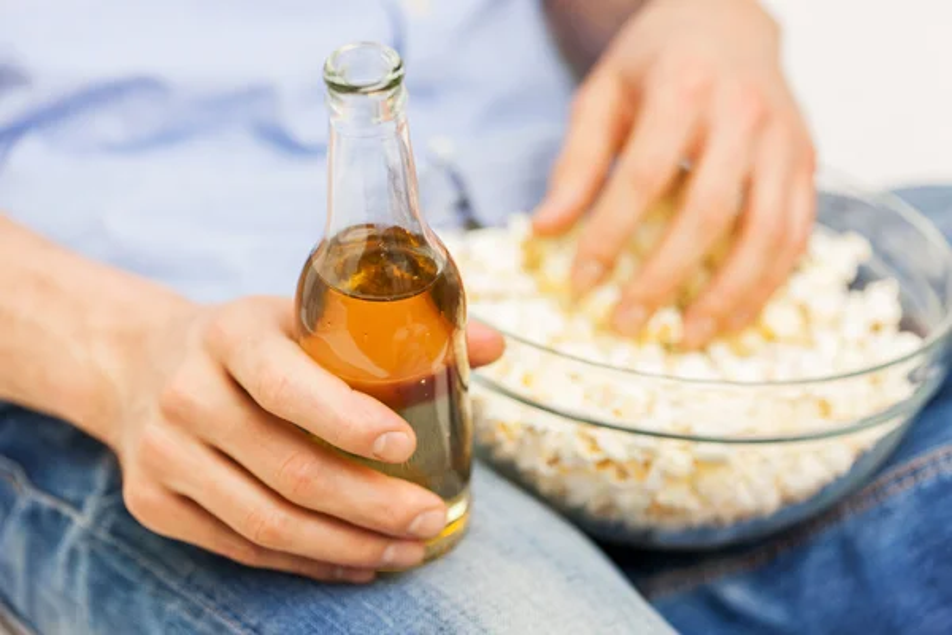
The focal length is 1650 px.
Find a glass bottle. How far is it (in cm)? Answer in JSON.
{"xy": [387, 281], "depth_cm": 60.5}
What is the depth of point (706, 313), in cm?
77.3
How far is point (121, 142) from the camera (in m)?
0.807
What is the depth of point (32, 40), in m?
0.783
